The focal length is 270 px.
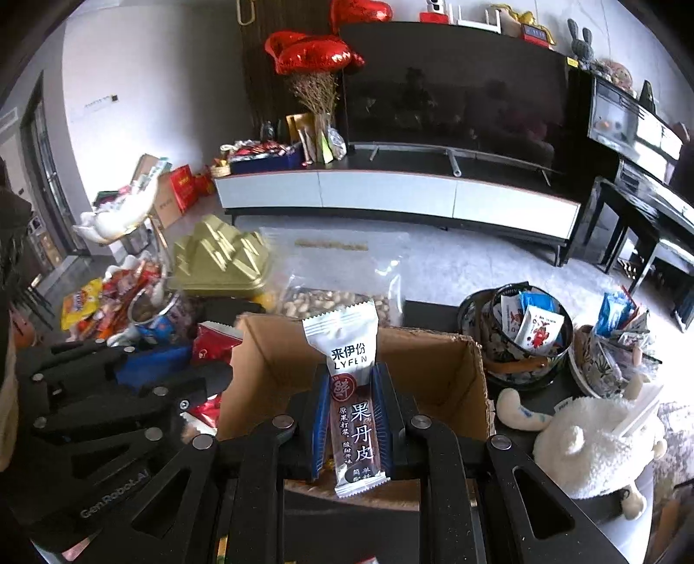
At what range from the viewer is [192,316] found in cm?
35.4

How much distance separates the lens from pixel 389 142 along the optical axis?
1247mm

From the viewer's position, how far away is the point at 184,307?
336 millimetres

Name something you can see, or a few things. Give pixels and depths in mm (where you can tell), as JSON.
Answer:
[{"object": "white-and-brown fruit-leather bar", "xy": [354, 399], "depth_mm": 116}, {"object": "open box", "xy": [473, 373], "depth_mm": 213}, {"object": "white plush toy", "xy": [594, 443]}]

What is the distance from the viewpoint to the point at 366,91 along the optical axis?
3.457 ft

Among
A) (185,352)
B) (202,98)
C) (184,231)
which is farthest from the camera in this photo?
(202,98)

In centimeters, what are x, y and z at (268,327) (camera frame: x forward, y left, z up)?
(26.9, 8.6, -3.0)

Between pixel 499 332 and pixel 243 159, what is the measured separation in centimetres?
139.7

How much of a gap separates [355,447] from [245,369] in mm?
197

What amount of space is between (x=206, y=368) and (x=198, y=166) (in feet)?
9.565

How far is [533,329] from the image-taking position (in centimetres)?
30.1

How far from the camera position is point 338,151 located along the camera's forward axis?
1.246 meters

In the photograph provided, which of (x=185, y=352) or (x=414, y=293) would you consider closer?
(x=185, y=352)

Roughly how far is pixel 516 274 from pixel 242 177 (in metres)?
1.480

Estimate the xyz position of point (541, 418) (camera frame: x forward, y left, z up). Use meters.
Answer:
(0.263, -0.254, -0.159)

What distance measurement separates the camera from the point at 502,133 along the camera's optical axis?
1.027m

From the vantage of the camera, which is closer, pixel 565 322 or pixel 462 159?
pixel 565 322

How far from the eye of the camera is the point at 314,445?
73mm
